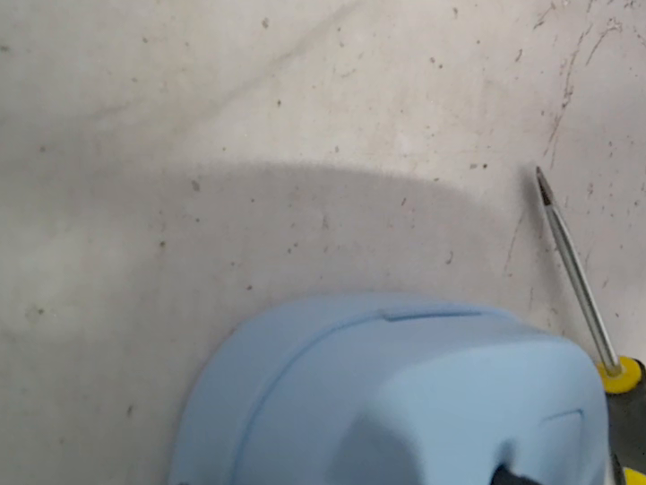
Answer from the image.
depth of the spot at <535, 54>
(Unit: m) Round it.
0.17 m.

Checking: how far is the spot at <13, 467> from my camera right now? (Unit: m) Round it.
0.10 m.

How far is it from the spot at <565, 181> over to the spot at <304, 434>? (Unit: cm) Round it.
13 cm.

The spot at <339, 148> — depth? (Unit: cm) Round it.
13 cm.

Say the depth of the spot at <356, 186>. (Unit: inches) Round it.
5 in.

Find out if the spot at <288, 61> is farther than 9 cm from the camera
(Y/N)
Y.

